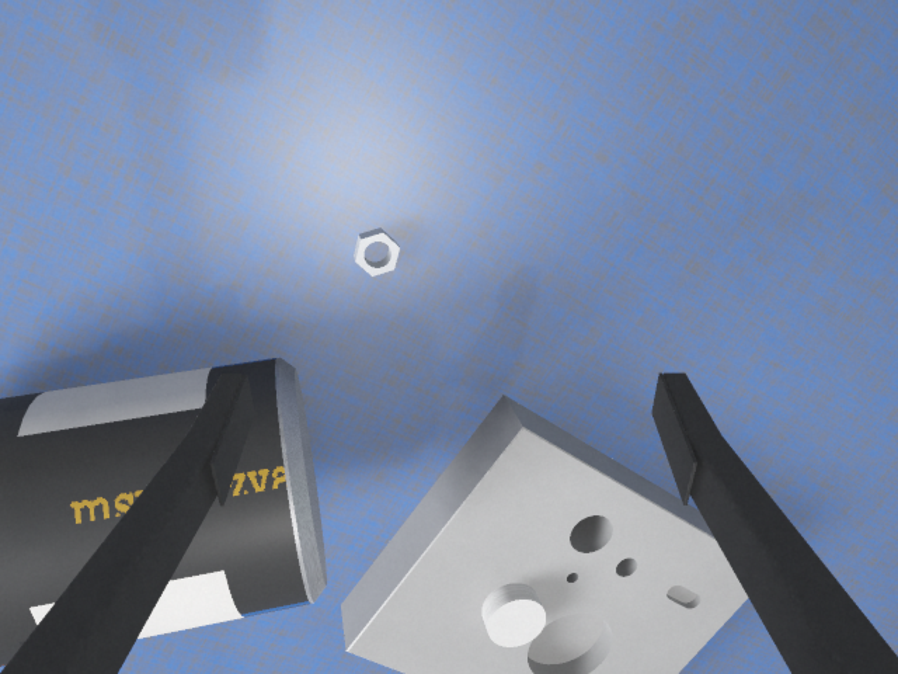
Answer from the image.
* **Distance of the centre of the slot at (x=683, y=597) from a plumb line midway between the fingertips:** 17.5cm
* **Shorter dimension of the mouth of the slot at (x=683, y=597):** 0.8cm
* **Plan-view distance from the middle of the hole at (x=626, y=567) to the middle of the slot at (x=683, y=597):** 3.3cm
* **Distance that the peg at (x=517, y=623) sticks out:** 0.9cm
